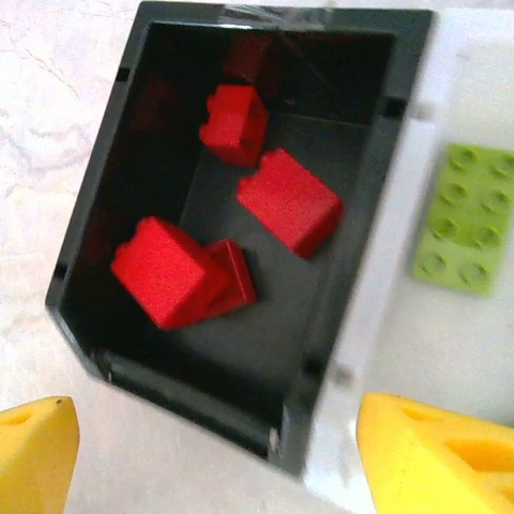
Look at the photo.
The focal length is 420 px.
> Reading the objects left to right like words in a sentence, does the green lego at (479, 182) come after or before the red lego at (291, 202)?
after
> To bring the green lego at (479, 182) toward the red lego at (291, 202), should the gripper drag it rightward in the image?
no
